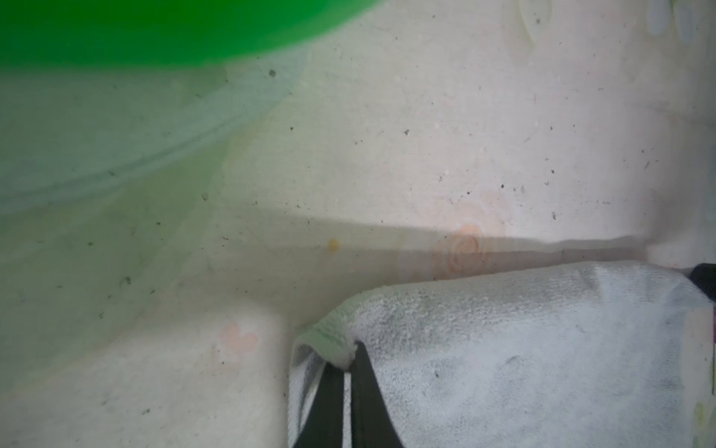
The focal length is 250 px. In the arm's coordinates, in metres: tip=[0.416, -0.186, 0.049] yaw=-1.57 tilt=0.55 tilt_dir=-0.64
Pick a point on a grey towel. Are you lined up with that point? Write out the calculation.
Grey towel: at (523, 349)
Spot straight below the gripper: (322, 321)
Error right in the image ~ 0.132 m
Error up in the image ~ -0.034 m
Image right, in the arm's axes = (cos(yaw), sin(yaw)) = (cos(-1.57), sin(-1.57)) = (0.001, -1.000)
Image up, in the arm's axes = (-sin(yaw), cos(yaw)) = (1.000, 0.001)
Move = error right * image right + error up * image up = 0.132 * (0.001, -1.000) + (-0.034) * (1.000, 0.001) = (-0.034, -0.132) m
Goal = tip + move = (0.416, -0.186) + (-0.034, -0.132) = (0.382, -0.318) m
Length of the move = sqrt((-0.034)**2 + (-0.132)**2) = 0.136 m
Lined up (within 0.02 m)? 0.136 >= 0.02, so no
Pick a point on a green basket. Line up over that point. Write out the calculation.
Green basket: at (155, 31)
Spot straight below the gripper: (322, 321)
Error right in the image ~ -0.066 m
Error up in the image ~ 0.117 m
Image right, in the arm's axes = (cos(yaw), sin(yaw)) = (cos(-1.57), sin(-1.57)) = (0.001, -1.000)
Image up, in the arm's axes = (-sin(yaw), cos(yaw)) = (1.000, 0.001)
Move = error right * image right + error up * image up = -0.066 * (0.001, -1.000) + 0.117 * (1.000, 0.001) = (0.117, 0.066) m
Goal = tip + move = (0.416, -0.186) + (0.117, 0.066) = (0.533, -0.120) m
Length of the move = sqrt(0.117**2 + 0.066**2) = 0.134 m
Already lined up (within 0.02 m)? 0.134 >= 0.02, so no
